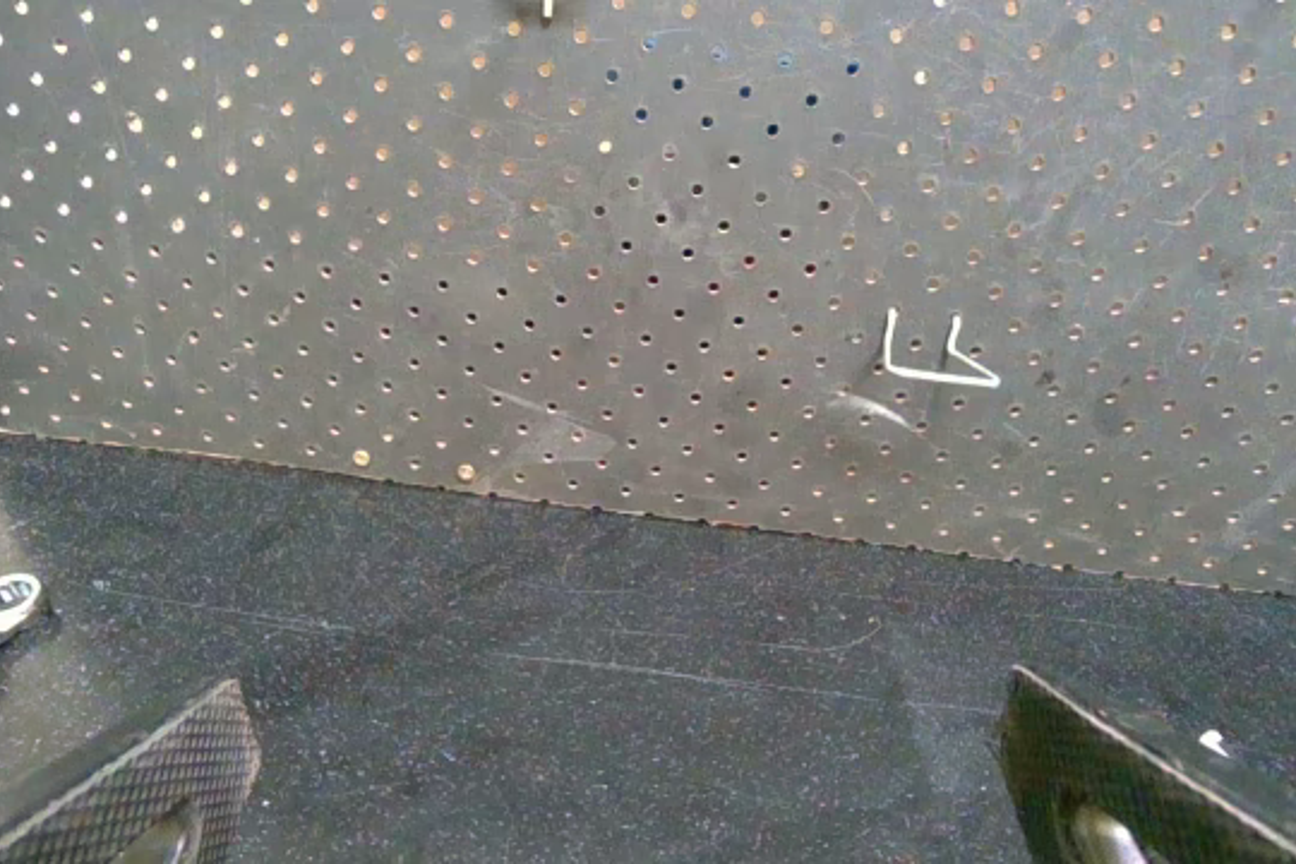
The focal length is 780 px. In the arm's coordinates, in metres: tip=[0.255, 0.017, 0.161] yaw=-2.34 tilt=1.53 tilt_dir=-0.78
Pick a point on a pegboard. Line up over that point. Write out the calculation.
Pegboard: at (462, 243)
Going straight down, the gripper lands: below the image
Offset right in the image ≈ -0.076 m
Offset up in the image ≈ 0.259 m
Image right, in the arm's axes = (cos(yaw), sin(yaw)) = (cos(-2.34), sin(-2.34)) = (-0.696, -0.718)
Image up, in the arm's axes = (-sin(yaw), cos(yaw)) = (0.718, -0.696)
Move = offset right × image right + offset up × image up = -0.076 × (-0.696, -0.718) + 0.259 × (0.718, -0.696) = (0.239, -0.126) m
New position = tip + move = (0.255, 0.017) + (0.239, -0.126) = (0.494, -0.109) m
Length of the move = √(0.239² + (-0.126)²) = 0.270 m
Already lined up (within 0.02 m)? 0.270 ≥ 0.02, so no
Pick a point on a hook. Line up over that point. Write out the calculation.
Hook: at (990, 382)
Going straight down, the gripper lands: below the image
Offset right in the image ≈ 0.154 m
Offset up in the image ≈ 0.239 m
Image right, in the arm's axes = (cos(yaw), sin(yaw)) = (cos(-2.34), sin(-2.34)) = (-0.696, -0.718)
Image up, in the arm's axes = (-sin(yaw), cos(yaw)) = (0.718, -0.696)
Move = offset right × image right + offset up × image up = 0.154 × (-0.696, -0.718) + 0.239 × (0.718, -0.696) = (0.064, -0.277) m
New position = tip + move = (0.255, 0.017) + (0.064, -0.277) = (0.319, -0.260) m
Length of the move = √(0.064² + (-0.277)²) = 0.284 m
Already lined up (within 0.02 m)? 0.284 ≥ 0.02, so no
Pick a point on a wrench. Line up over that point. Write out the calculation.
Wrench: at (8, 601)
Going straight down, the gripper lands: below the image
Offset right in the image ≈ -0.227 m
Offset up in the image ≈ 0.149 m
Image right, in the arm's axes = (cos(yaw), sin(yaw)) = (cos(-2.34), sin(-2.34)) = (-0.696, -0.718)
Image up, in the arm's axes = (-sin(yaw), cos(yaw)) = (0.718, -0.696)
Move = offset right × image right + offset up × image up = -0.227 × (-0.696, -0.718) + 0.149 × (0.718, -0.696) = (0.265, 0.059) m
New position = tip + move = (0.255, 0.017) + (0.265, 0.059) = (0.520, 0.076) m
Length of the move = √(0.265² + 0.059²) = 0.271 m
Already lined up (within 0.02 m)? 0.271 ≥ 0.02, so no
